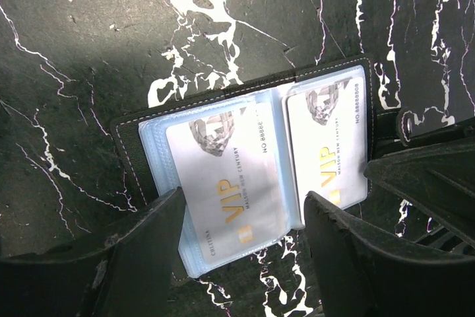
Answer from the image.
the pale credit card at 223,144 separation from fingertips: 28 millimeters
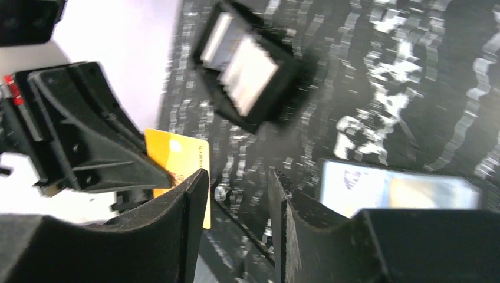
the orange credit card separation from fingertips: 58 millimeters
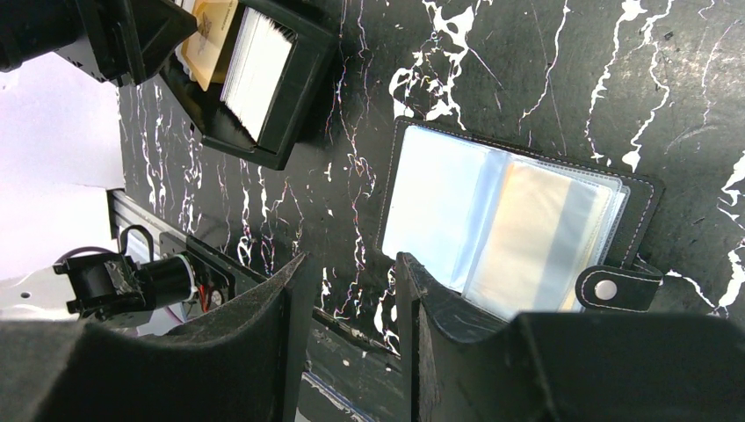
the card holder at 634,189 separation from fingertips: 143 millimeters
